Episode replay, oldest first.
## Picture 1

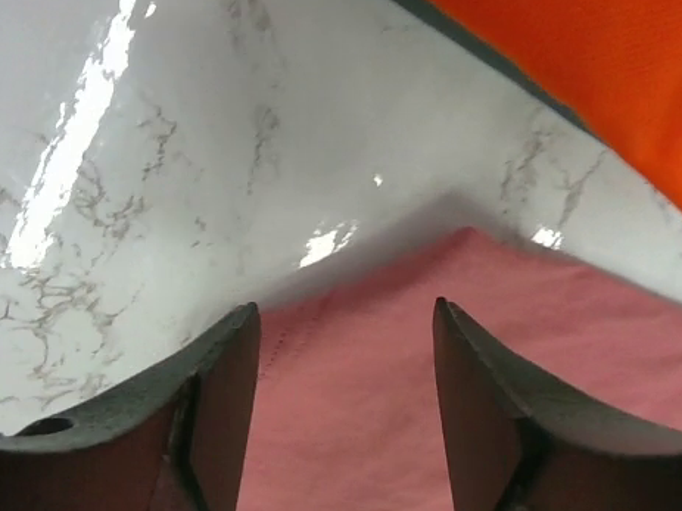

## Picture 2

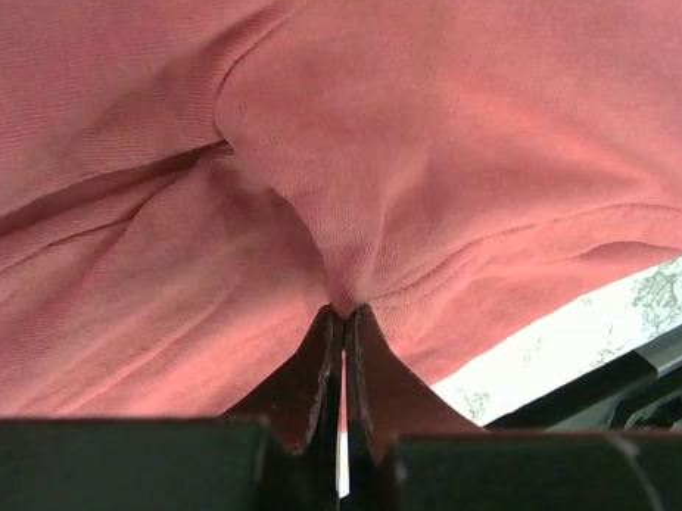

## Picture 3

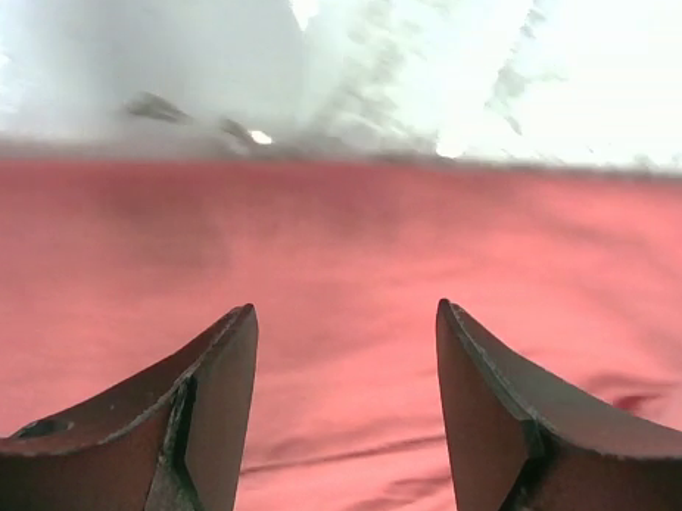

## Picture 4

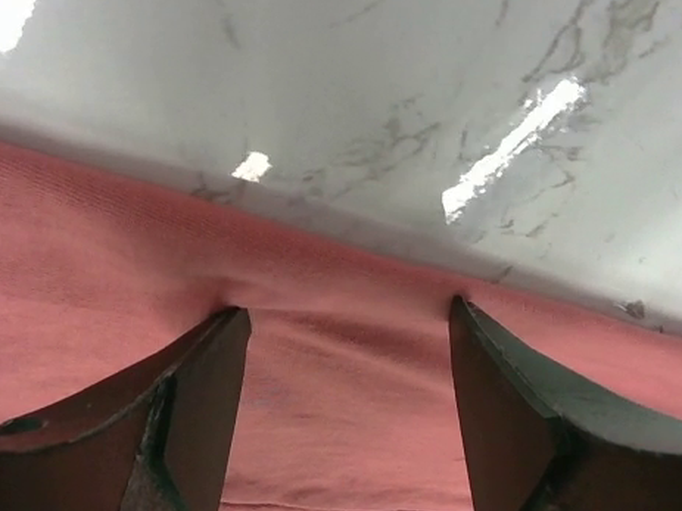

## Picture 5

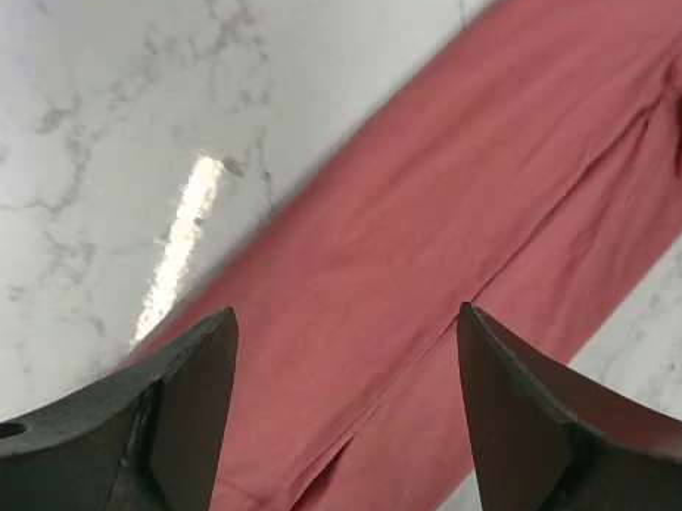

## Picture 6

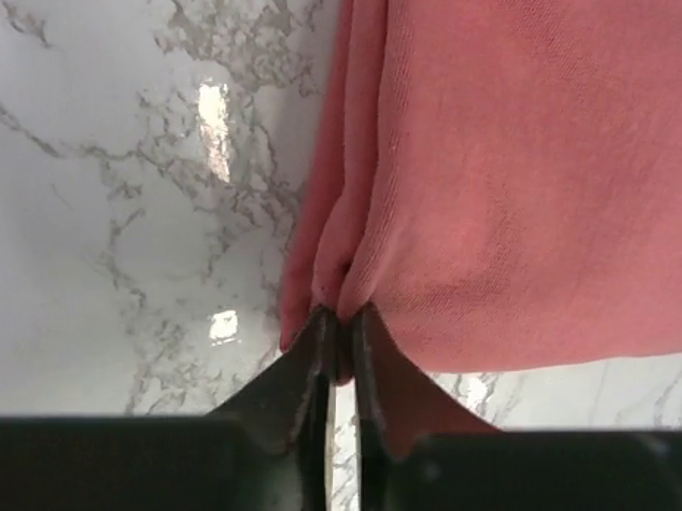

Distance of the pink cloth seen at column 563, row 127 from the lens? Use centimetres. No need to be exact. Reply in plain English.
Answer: 16 cm from the camera.
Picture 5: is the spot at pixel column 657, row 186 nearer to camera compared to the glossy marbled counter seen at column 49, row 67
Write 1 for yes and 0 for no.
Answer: 0
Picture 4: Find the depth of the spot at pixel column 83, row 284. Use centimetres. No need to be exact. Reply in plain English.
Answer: I'd estimate 14 cm.
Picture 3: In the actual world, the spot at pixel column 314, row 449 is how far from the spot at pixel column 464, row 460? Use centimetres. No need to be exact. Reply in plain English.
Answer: Straight line: 14 cm.
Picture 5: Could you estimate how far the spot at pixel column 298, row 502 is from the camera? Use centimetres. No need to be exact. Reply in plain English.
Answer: The depth is 34 cm.
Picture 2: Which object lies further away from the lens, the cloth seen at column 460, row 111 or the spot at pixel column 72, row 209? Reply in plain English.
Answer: The more distant is the cloth seen at column 460, row 111.
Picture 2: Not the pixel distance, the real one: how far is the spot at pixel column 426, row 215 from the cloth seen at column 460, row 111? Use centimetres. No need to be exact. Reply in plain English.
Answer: It's about 3 cm.
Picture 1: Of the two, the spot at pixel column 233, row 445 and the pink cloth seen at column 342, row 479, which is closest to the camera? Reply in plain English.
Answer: That would be the spot at pixel column 233, row 445.
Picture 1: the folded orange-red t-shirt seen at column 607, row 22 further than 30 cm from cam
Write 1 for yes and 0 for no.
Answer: 0
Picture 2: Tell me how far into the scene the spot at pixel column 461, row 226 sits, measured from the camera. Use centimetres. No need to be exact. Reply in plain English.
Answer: I'd estimate 15 cm.
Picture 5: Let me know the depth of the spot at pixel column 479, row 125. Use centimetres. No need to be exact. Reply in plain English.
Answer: About 30 cm from the camera.
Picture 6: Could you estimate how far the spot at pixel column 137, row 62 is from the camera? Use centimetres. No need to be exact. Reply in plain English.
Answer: Close to 12 cm.
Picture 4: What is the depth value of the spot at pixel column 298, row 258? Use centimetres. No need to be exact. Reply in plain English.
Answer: Close to 14 cm.
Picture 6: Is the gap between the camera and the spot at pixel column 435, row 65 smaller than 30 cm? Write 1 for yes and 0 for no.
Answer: 1
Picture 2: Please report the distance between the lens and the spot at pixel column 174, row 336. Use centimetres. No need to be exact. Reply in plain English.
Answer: Depth: 15 cm.
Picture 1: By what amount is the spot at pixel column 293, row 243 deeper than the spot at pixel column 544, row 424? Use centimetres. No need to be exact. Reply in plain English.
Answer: Roughly 10 cm farther from the camera.
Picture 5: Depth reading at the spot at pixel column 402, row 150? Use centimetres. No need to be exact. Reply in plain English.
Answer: It's about 29 cm away.
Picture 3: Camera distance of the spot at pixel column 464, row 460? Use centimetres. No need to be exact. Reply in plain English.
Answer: Maybe 11 cm.
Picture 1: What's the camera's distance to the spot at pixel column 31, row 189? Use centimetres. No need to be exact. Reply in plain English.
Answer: Roughly 15 cm.
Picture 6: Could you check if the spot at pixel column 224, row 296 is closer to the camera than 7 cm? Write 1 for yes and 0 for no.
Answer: 0
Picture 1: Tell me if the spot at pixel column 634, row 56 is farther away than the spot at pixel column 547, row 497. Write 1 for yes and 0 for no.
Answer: 1
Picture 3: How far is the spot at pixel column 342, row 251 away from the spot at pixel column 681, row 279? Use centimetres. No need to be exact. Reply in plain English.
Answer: roughly 16 cm
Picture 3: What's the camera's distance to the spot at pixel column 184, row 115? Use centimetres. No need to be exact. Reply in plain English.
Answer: Estimated at 13 cm.
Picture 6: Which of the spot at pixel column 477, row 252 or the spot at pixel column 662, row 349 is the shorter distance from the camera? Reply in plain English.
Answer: It's the spot at pixel column 477, row 252.
